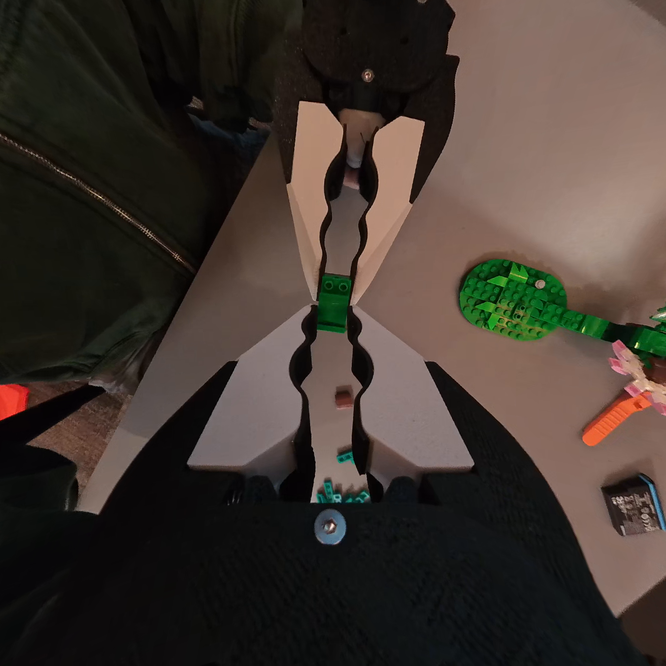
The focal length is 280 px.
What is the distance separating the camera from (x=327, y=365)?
284 millimetres

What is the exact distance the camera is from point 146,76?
0.709 feet

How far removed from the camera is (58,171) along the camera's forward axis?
179 millimetres

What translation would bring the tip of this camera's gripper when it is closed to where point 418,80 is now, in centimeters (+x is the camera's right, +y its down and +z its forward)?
(4.2, -11.1, -1.5)

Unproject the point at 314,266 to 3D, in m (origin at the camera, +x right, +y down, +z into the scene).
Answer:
(-0.010, -0.037, 0.155)

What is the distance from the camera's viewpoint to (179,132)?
25.6 cm

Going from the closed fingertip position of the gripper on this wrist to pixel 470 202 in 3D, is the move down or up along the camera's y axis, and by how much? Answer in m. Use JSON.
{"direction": "up", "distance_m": 0.101}

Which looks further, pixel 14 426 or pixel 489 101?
pixel 14 426

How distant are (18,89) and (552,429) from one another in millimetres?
465

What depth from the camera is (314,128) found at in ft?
0.474

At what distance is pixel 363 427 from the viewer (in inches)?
2.87

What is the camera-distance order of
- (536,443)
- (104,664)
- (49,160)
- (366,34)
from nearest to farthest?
(104,664), (366,34), (49,160), (536,443)

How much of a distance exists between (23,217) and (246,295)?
0.153 meters

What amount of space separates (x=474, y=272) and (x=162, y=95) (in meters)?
0.328

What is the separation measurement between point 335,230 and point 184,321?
0.589 feet

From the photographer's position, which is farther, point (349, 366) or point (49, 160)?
point (349, 366)

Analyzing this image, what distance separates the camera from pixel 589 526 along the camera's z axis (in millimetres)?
292

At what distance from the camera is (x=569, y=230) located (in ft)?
0.798

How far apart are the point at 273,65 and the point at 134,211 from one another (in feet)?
0.511

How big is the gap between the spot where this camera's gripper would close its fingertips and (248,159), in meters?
0.285

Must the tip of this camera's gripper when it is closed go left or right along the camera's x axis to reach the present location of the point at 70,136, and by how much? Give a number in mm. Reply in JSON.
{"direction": "left", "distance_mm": 165}

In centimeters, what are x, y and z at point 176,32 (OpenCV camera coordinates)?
(-11.5, -22.0, 20.5)

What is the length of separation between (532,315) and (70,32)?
1.229 feet

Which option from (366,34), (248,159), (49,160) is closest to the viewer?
(366,34)

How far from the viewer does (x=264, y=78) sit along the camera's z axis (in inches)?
8.17

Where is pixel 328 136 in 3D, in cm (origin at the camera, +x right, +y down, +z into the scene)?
(-0.2, -10.2, 14.5)

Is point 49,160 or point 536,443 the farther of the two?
point 536,443
